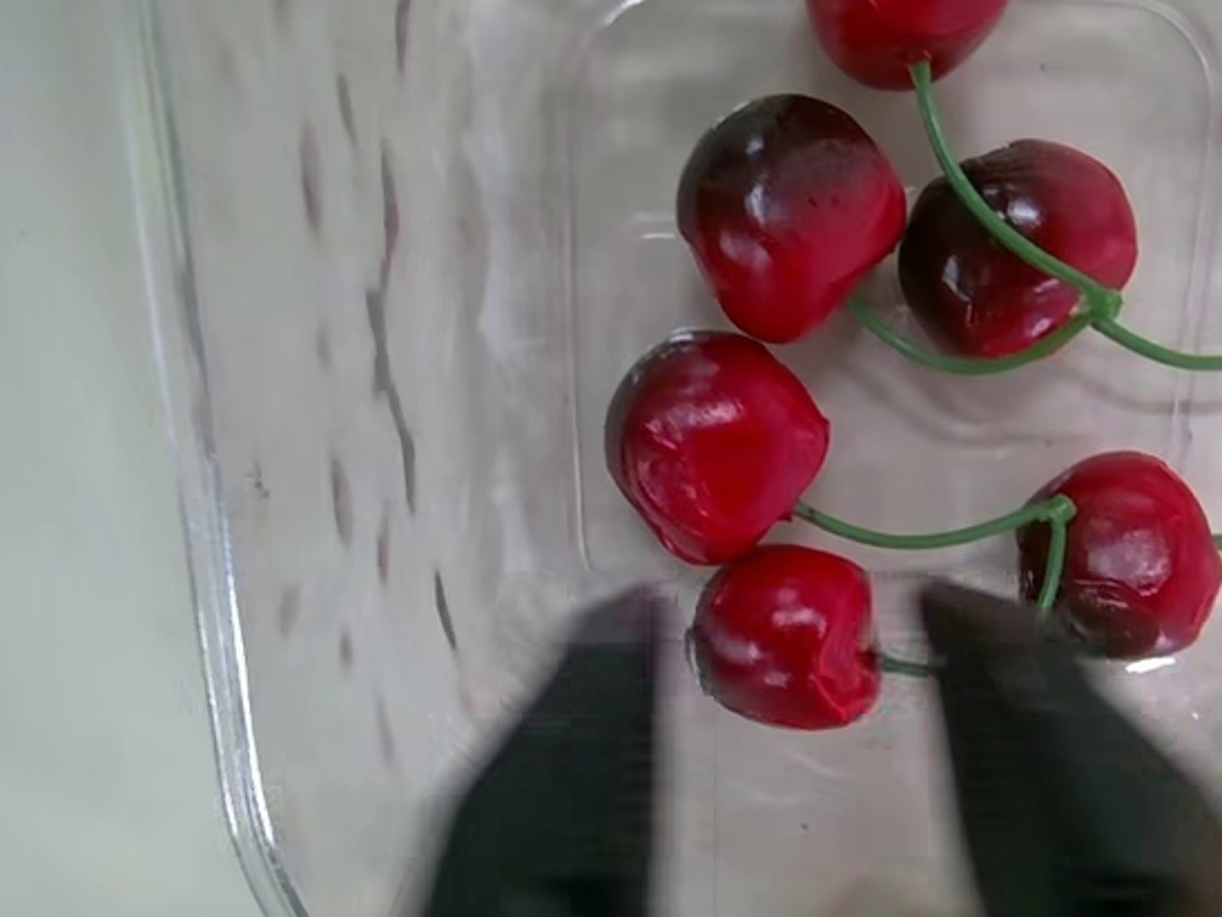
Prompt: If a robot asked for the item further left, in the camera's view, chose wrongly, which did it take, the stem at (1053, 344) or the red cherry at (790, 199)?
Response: The stem

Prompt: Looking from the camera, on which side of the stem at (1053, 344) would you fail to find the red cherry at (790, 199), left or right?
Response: Right

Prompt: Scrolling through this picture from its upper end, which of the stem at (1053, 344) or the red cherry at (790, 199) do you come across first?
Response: The red cherry

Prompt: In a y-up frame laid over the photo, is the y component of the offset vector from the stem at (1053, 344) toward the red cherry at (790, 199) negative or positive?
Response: Positive

